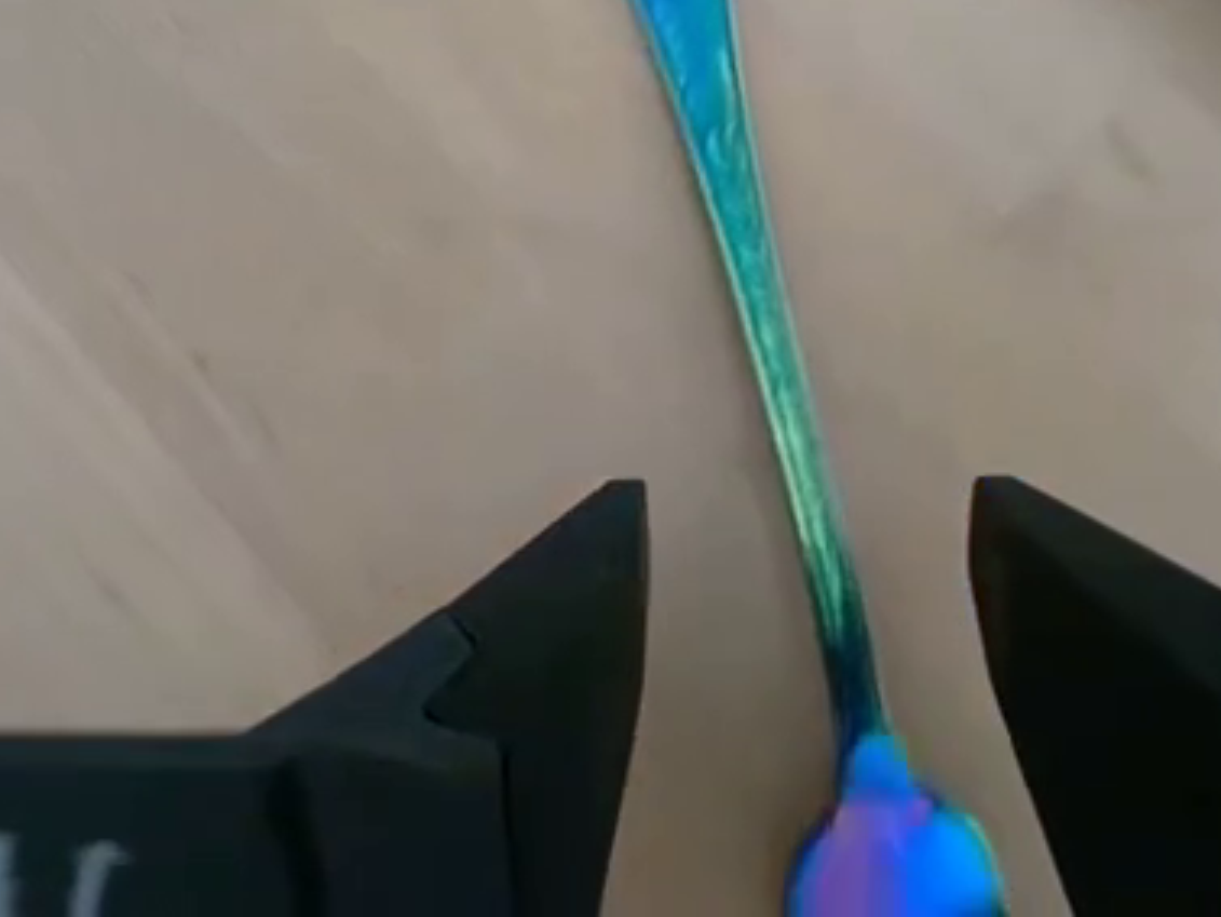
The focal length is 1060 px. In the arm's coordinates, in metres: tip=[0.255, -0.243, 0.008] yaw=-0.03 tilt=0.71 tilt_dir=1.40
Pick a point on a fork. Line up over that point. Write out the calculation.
Fork: at (749, 267)
Spot straight below the gripper: (796, 522)
Error right in the image ≈ -0.005 m
Error up in the image ≈ 0.029 m
Image right, in the arm's axes = (cos(yaw), sin(yaw)) = (cos(-0.03), sin(-0.03)) = (1.000, -0.030)
Image up, in the arm's axes = (-sin(yaw), cos(yaw)) = (0.030, 1.000)
Move = error right × image right + error up × image up = -0.005 × (1.000, -0.030) + 0.029 × (0.030, 1.000) = (-0.004, 0.029) m
Target = tip + move = (0.255, -0.243) + (-0.004, 0.029) = (0.251, -0.214) m
Distance to move = √((-0.004)² + 0.029²) = 0.029 m
Lined up to begin with (within 0.02 m)? 0.029 ≥ 0.02, so no
